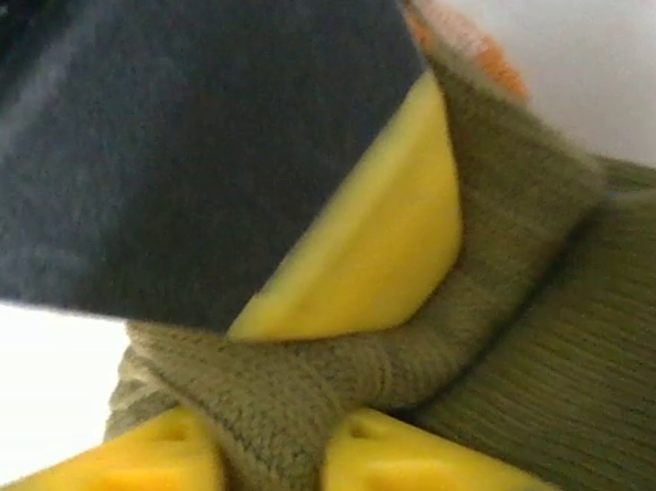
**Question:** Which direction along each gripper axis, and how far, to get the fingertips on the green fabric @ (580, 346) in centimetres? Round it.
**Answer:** right: 4; up: 2; back: 0

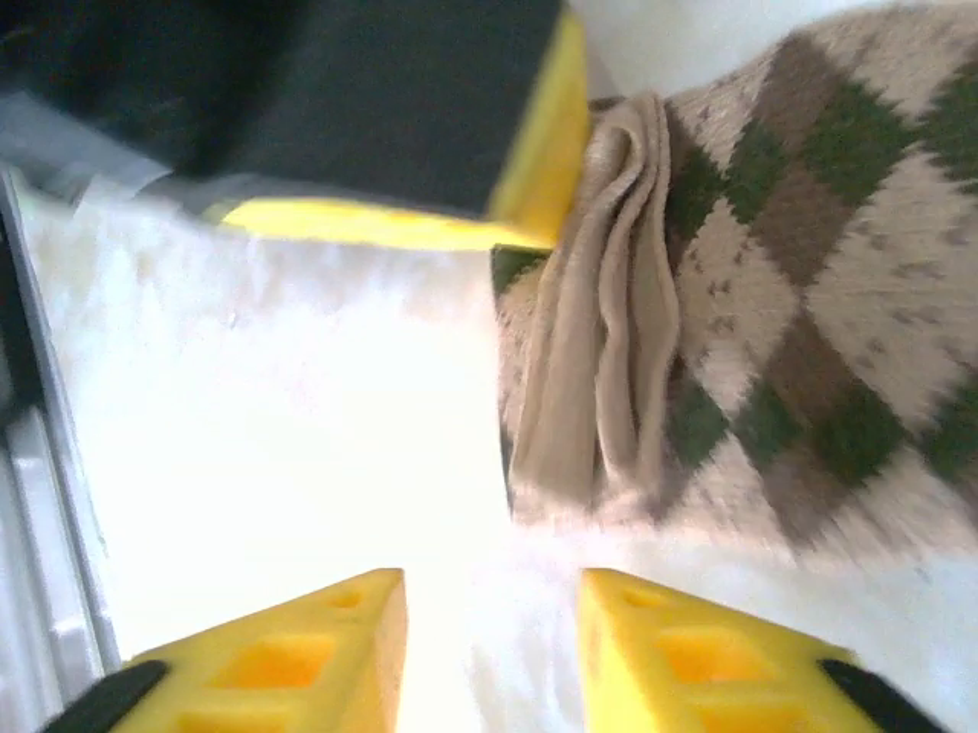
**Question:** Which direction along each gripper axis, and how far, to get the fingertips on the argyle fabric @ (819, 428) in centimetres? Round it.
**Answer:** right: 5; up: 3; forward: 1

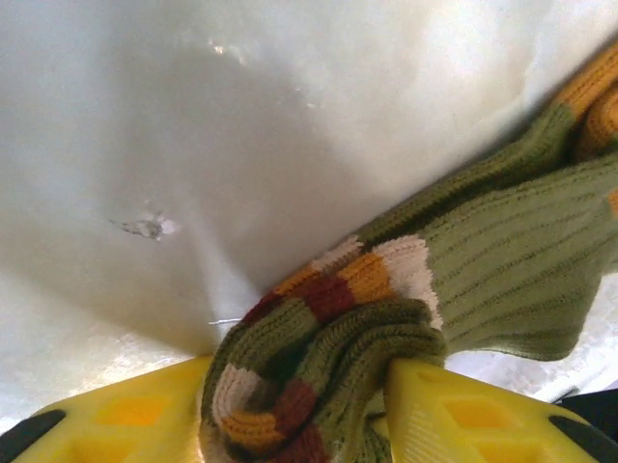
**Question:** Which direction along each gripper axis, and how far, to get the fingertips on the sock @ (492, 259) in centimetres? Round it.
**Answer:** right: 5; up: 3; forward: 1

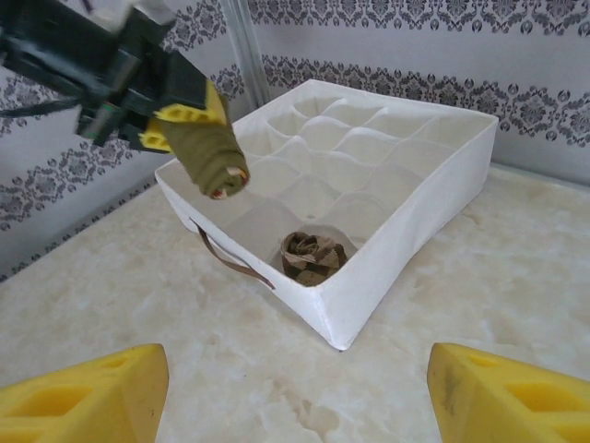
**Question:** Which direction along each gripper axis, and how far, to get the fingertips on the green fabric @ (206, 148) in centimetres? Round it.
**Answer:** left: 7; up: 0; forward: 22

